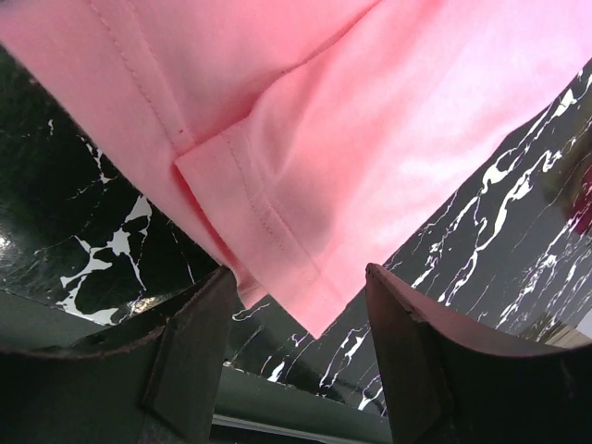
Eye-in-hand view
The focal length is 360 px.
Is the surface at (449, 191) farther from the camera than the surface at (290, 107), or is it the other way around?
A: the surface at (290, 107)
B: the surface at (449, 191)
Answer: B: the surface at (449, 191)
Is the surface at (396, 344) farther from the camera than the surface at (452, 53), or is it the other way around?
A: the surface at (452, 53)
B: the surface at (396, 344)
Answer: A: the surface at (452, 53)
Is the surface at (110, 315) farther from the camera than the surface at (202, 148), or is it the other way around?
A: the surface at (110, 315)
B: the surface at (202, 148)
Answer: A: the surface at (110, 315)
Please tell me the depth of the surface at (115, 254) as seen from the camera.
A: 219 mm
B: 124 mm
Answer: B: 124 mm
